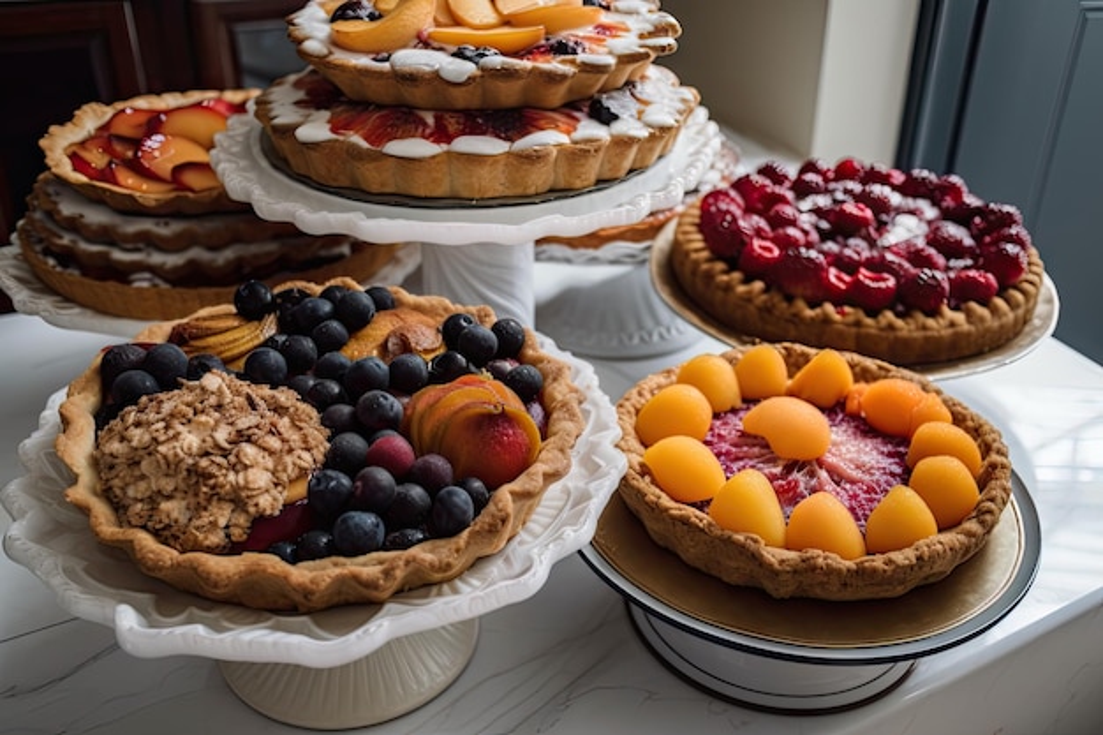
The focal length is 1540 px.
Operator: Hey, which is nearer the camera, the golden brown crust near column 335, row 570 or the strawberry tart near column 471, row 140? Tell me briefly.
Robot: The golden brown crust, by the look of it.
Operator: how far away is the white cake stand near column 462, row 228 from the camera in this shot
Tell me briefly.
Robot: Depth: 0.897 m.
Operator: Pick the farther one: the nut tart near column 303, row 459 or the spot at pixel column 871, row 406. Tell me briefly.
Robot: The spot at pixel column 871, row 406 is the more distant one.
